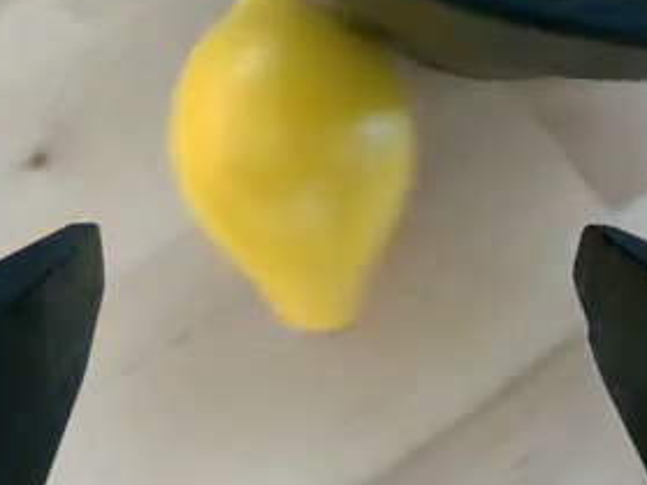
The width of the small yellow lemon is 5.0 centimeters.
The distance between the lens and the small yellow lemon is 13.2 centimeters.
